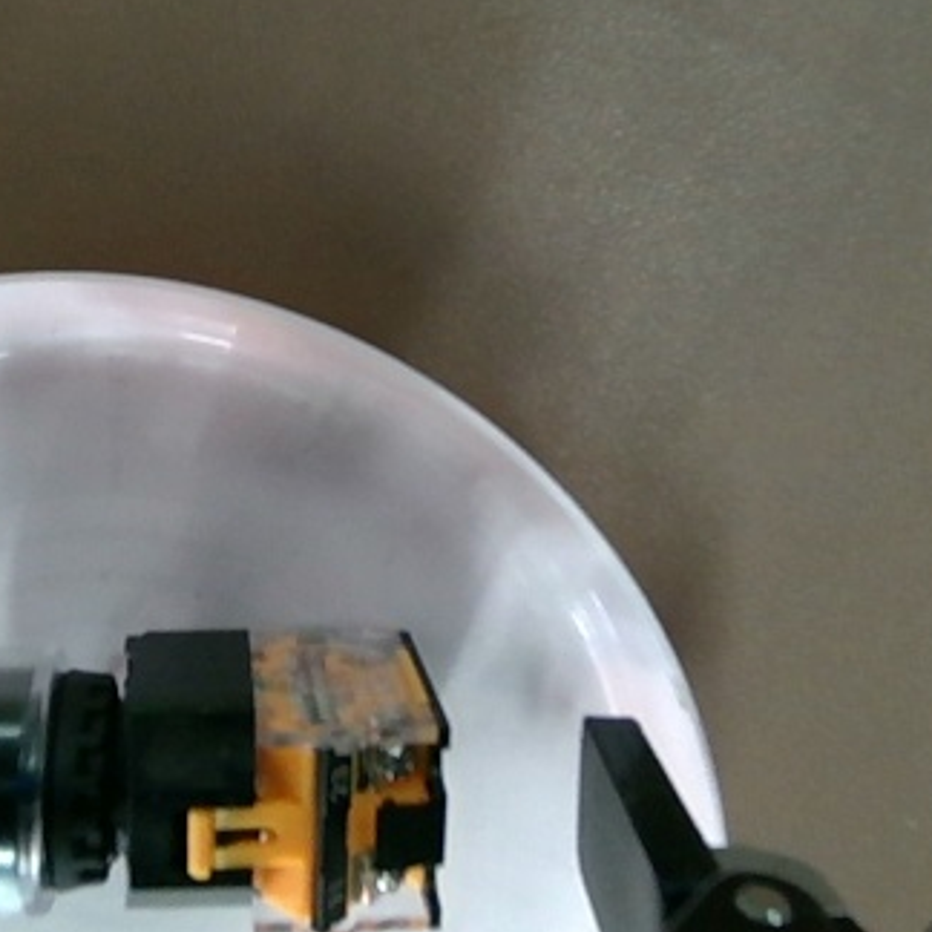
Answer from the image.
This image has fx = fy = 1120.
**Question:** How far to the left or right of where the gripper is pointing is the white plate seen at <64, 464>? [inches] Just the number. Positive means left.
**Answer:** 1.2

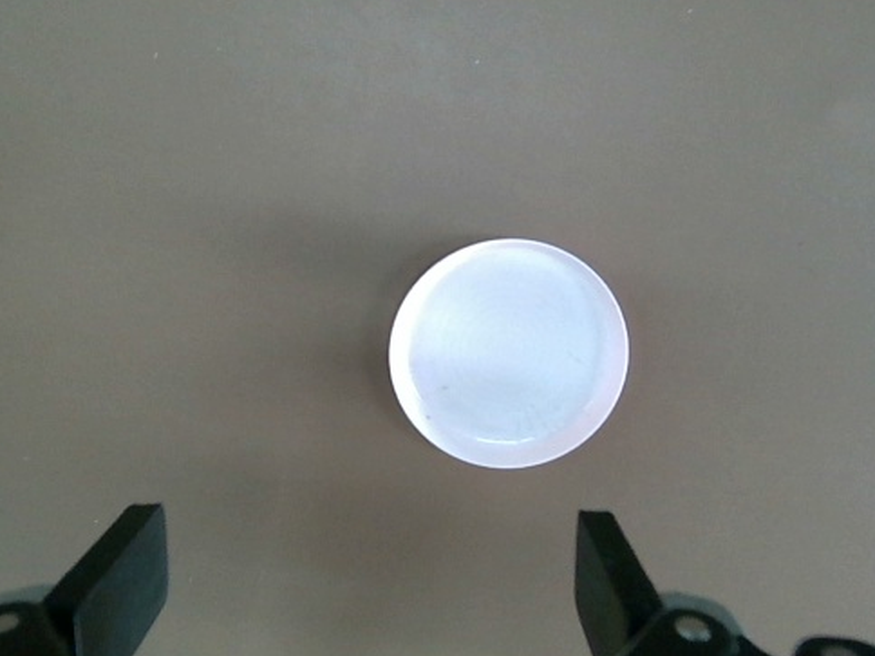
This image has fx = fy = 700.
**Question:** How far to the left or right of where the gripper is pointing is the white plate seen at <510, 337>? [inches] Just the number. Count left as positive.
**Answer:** -3.3

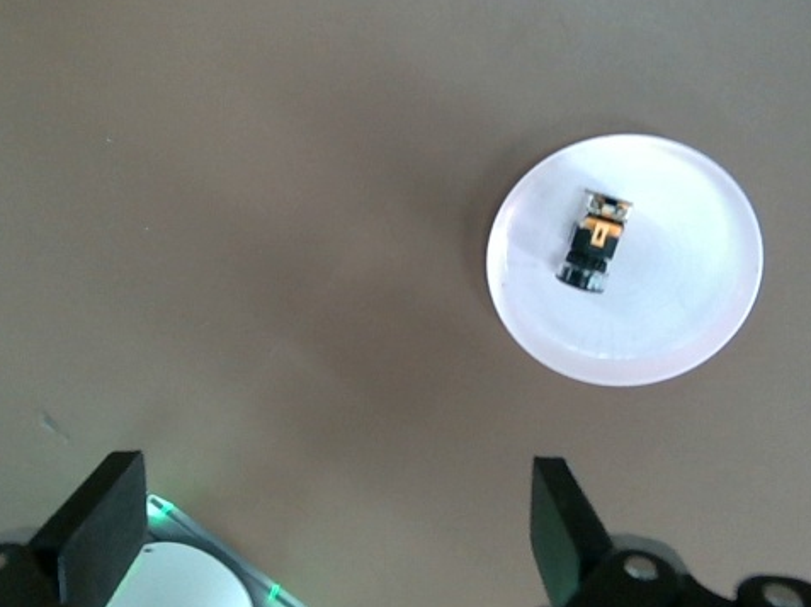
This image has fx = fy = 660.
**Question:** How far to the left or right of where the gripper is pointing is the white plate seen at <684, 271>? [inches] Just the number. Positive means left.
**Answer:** -8.8

